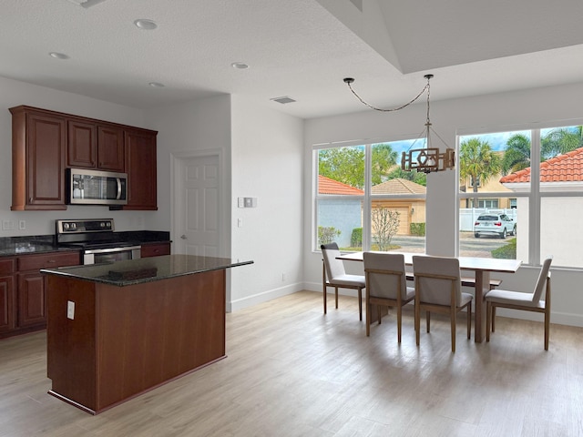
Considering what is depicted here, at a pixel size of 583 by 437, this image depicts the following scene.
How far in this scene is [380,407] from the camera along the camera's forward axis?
278 centimetres

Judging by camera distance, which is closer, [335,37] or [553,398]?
[553,398]

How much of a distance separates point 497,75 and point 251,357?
3802 mm

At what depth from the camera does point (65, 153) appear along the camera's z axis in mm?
4844

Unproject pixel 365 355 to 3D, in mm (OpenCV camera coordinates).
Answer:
(664, 1227, 3746)

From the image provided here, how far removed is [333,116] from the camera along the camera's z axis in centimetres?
642

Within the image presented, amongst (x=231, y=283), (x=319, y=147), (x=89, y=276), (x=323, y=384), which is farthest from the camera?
(x=319, y=147)

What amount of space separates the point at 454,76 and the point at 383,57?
1043 mm

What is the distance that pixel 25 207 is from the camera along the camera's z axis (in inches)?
177

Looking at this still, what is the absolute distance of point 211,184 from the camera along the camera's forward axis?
5.52m

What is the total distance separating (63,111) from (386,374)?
4730 millimetres

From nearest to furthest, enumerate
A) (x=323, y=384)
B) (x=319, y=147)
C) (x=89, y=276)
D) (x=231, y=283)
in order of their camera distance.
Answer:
(x=89, y=276)
(x=323, y=384)
(x=231, y=283)
(x=319, y=147)

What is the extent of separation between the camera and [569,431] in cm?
249

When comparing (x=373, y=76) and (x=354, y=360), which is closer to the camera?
(x=354, y=360)

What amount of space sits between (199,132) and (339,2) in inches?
115

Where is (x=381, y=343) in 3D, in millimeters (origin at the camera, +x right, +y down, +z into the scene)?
(871, 1215, 4062)

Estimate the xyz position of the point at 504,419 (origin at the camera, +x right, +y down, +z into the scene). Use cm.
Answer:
(133, 126, 262)

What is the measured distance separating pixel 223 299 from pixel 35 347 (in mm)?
1941

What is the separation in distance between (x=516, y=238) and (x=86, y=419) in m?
4.88

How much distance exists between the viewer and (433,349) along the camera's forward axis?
391 centimetres

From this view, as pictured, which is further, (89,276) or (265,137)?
(265,137)

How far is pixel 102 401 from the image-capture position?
2.71m

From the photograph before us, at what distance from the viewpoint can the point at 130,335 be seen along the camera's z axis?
2.88 metres
